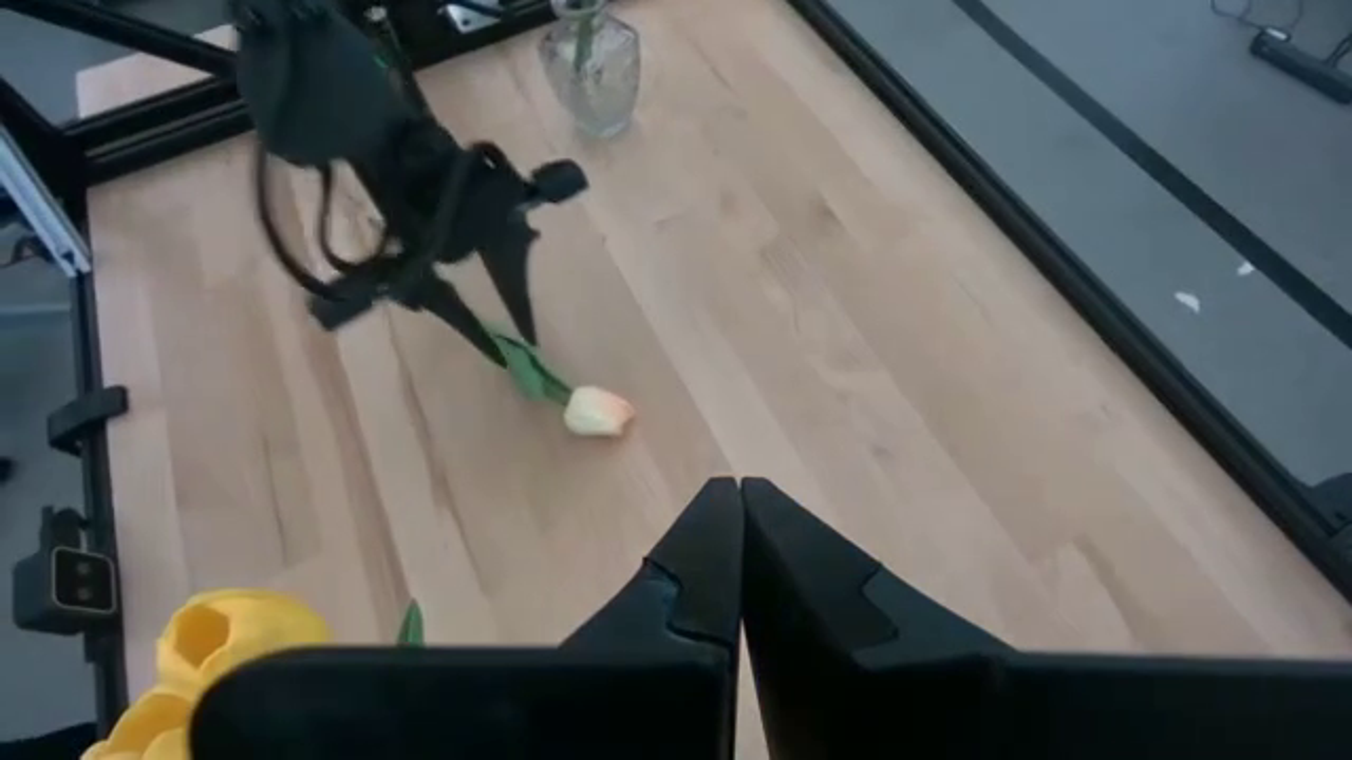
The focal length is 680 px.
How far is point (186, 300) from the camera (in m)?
0.59
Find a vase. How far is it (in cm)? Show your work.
Position in the image: (588, 45)
Edges: (546, 68), (639, 68)
Size in pixels = 639 - 546 = 93 px
Physical size ≈ 8.1 cm
Distance from the camera = focal length · physical size / size in pixels = 680 · 8.1 / 93 = 59.2 cm
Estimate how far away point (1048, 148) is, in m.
1.74
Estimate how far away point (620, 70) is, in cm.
59.2
